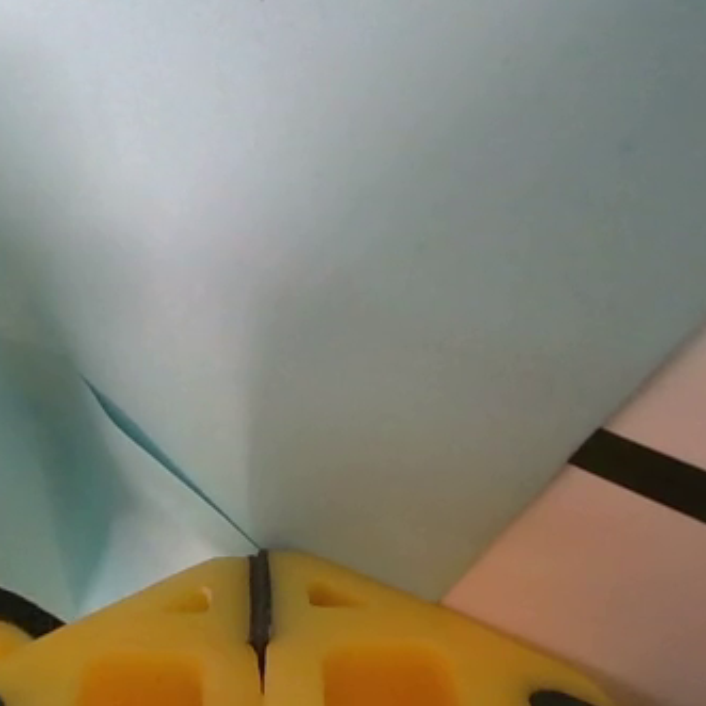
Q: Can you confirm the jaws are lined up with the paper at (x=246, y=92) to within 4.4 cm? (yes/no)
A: no
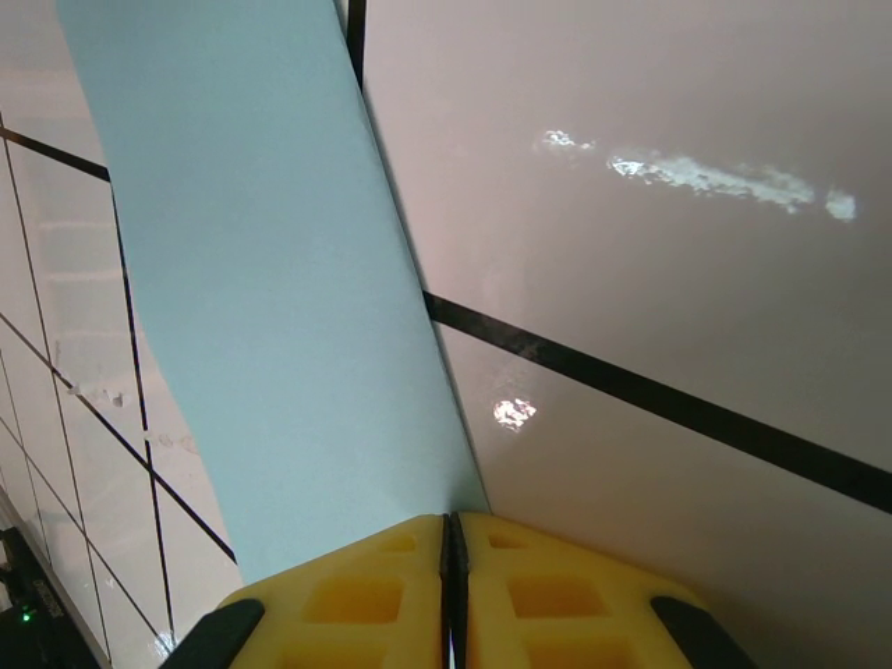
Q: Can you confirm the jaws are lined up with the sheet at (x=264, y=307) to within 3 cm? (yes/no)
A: no
